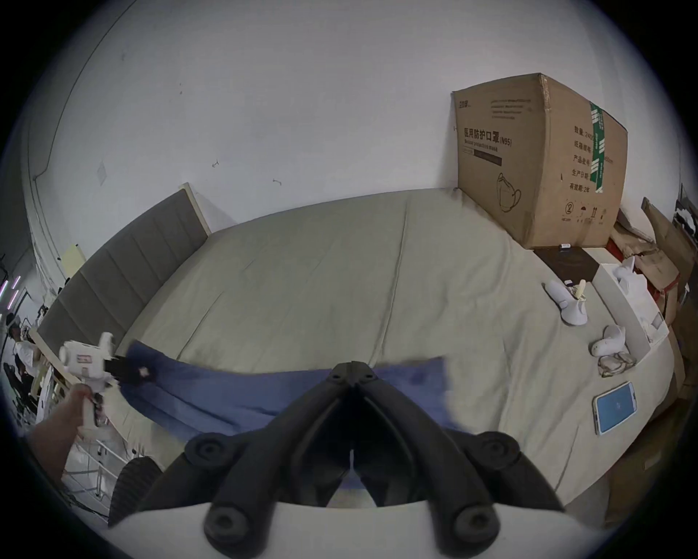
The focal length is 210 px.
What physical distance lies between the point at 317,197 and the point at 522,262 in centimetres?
95.8

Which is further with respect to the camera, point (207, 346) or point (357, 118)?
point (357, 118)

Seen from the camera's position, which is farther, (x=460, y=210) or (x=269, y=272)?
(x=460, y=210)

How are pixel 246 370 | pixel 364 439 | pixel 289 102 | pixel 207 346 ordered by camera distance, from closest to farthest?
pixel 364 439
pixel 246 370
pixel 207 346
pixel 289 102

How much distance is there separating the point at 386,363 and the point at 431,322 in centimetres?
11.5

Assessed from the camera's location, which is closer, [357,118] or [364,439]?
[364,439]

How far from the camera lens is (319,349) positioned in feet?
1.169

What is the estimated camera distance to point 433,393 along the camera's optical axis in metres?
0.257

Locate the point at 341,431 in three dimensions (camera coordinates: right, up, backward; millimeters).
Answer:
(-3, -70, -79)

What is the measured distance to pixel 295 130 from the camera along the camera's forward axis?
0.804m

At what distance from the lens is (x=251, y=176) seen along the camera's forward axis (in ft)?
3.132

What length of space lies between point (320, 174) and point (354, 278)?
0.719 meters

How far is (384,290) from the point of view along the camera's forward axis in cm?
44.1

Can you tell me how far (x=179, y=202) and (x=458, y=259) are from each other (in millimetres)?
1393

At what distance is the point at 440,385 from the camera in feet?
0.864

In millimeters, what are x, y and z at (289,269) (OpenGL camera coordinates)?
(-171, 30, -583)

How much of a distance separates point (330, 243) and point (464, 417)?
22.64 inches

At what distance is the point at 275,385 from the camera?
0.307m

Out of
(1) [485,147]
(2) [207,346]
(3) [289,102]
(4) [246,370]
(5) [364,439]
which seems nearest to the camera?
(5) [364,439]

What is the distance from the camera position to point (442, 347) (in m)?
0.313

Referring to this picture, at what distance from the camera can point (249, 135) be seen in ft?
2.642

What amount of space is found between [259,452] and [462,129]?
43.92 inches

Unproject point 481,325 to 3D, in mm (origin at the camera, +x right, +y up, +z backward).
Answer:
(243, -83, -323)
